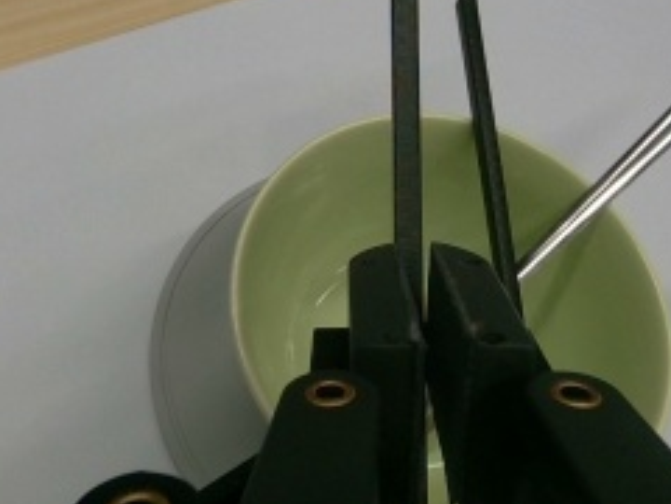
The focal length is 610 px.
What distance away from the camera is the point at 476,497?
0.08 metres

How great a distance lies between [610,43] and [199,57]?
8.65 inches

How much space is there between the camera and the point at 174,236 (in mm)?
232

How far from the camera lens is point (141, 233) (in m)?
0.23

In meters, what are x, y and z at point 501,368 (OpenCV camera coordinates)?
(0.021, 0.014, 0.075)

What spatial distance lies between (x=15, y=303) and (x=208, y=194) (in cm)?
7.8

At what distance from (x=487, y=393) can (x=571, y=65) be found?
0.935ft

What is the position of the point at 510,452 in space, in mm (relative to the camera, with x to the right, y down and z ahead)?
(22, 26, 77)

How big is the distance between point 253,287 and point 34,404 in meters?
0.09

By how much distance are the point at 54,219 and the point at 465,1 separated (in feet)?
0.55

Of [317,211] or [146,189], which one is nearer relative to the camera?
[317,211]

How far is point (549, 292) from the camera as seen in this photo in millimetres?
204

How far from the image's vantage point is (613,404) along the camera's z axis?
0.220ft

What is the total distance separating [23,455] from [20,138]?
0.12 metres

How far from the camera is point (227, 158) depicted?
253 mm

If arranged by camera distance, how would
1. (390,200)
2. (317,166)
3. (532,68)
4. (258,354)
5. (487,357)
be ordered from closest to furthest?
(487,357), (258,354), (317,166), (390,200), (532,68)

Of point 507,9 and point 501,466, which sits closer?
point 501,466

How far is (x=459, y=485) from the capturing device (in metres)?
0.08

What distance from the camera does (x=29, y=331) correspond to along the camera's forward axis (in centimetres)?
20.7

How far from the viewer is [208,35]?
0.28m

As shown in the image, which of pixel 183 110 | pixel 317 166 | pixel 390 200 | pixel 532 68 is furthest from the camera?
pixel 532 68

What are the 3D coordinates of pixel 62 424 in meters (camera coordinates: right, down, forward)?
(-0.086, 0.055, 0.195)
